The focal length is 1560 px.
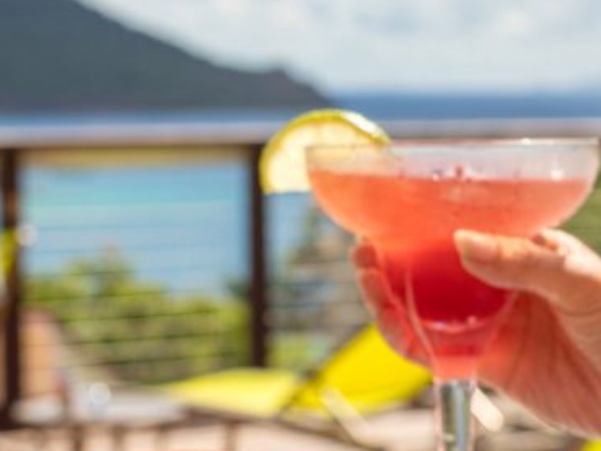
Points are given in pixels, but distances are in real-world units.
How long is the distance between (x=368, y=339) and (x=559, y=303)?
4.61m

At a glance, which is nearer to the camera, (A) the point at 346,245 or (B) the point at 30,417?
(B) the point at 30,417

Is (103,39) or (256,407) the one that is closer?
(256,407)

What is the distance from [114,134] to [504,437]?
97.1 inches

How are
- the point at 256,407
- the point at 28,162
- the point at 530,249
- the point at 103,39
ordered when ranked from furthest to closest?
the point at 103,39
the point at 28,162
the point at 256,407
the point at 530,249

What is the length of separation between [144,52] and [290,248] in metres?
64.5

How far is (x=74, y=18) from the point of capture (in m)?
70.3

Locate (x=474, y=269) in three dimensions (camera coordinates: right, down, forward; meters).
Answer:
(0.16, 0.04, 1.39)

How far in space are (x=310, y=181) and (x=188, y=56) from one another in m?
72.7

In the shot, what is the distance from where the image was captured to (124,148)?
7.46m

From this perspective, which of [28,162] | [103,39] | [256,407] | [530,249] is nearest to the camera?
[530,249]

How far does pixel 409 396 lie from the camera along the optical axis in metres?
6.07

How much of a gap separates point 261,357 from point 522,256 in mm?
6705

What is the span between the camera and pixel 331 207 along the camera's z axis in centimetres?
148

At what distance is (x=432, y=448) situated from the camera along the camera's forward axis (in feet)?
20.4

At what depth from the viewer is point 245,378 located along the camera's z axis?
6687 mm

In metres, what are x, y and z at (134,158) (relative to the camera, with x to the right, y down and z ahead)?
(-0.80, -0.32, 7.59)

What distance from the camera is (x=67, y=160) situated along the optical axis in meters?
7.35

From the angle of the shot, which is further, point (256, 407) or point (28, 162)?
point (28, 162)

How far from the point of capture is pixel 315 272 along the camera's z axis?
807 centimetres

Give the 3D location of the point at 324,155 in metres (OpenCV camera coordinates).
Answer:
(0.02, -0.06, 1.44)

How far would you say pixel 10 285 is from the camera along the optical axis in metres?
7.10

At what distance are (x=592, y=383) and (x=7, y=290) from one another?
16.7 feet
